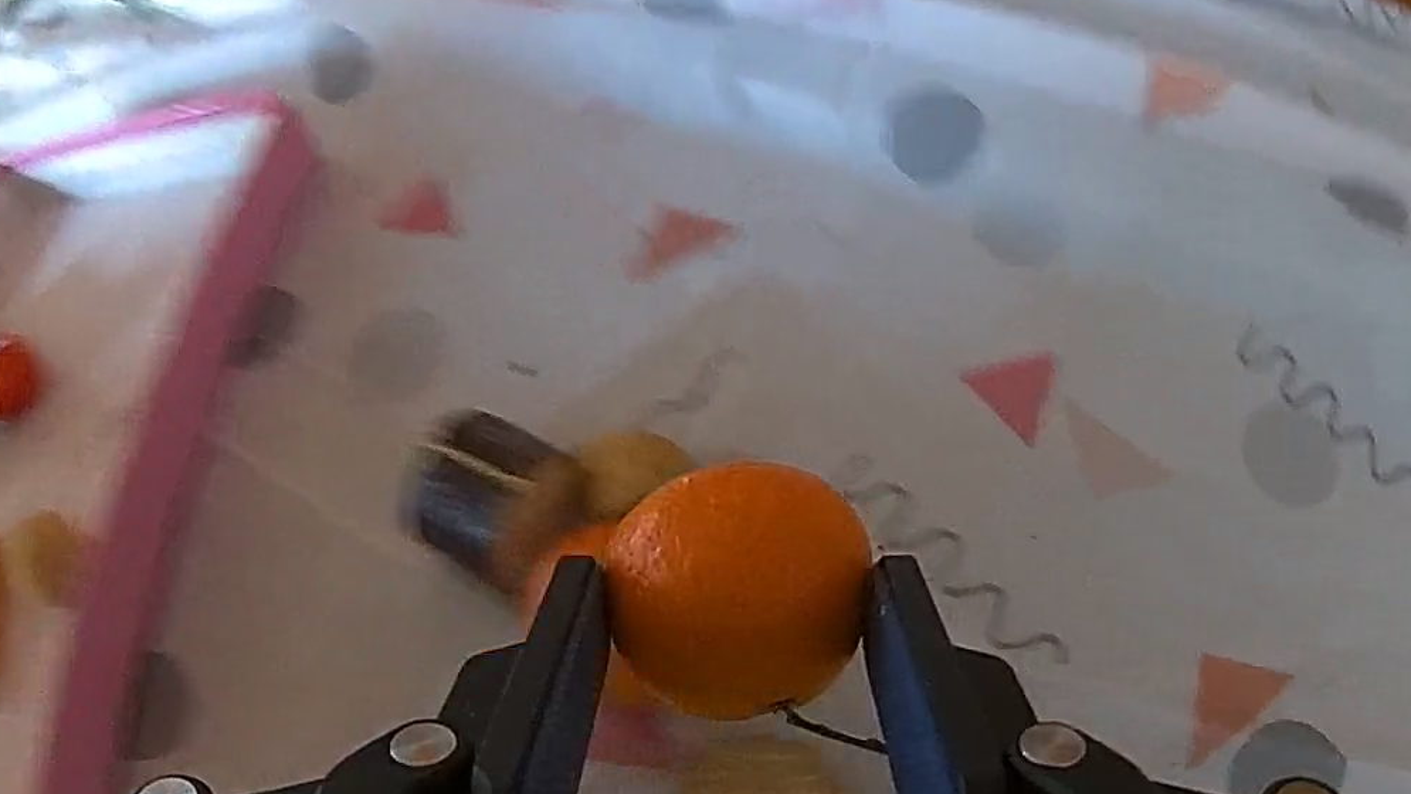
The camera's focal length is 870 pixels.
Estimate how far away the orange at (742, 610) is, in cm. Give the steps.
Physical size ≈ 3.5 cm
Edge pixels: (728, 464), (753, 715)
Apparent size = √((753 − 728)² + (715 − 464)²) = 252 px
Depth = focal length × physical size ÷ apparent size = 870 × 3.5 ÷ 252 = 12.1 cm
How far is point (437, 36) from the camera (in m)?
0.290
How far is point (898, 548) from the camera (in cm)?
19.6
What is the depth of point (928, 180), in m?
0.251
